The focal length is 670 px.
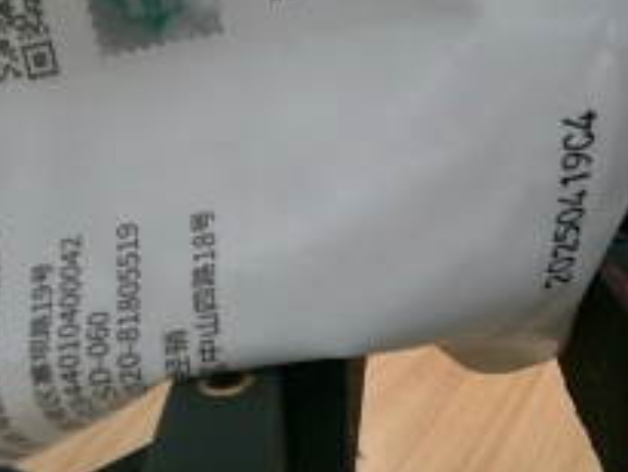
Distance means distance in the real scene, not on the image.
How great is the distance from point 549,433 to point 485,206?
197 millimetres

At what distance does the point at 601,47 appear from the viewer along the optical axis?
0.215 feet

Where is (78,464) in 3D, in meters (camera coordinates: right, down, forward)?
(-0.078, 0.077, 0.234)

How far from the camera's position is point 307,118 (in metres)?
0.07

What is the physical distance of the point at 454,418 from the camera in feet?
0.80

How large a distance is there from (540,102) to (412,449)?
0.19 meters

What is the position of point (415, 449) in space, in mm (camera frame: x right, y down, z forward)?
(36, 76, 233)

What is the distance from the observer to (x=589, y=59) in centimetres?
6.6

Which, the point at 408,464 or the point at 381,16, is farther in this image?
the point at 408,464

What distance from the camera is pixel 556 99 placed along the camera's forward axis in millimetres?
67

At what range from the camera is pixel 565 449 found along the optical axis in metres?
0.23

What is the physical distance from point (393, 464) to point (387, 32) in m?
0.19

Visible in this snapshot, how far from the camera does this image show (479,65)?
6.6 centimetres

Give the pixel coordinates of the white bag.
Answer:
(255, 102)

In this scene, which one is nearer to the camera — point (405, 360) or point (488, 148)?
point (488, 148)

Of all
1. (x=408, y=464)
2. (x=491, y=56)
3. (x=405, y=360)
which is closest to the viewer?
(x=491, y=56)

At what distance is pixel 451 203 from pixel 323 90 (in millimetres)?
18

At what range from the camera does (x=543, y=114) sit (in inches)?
2.64
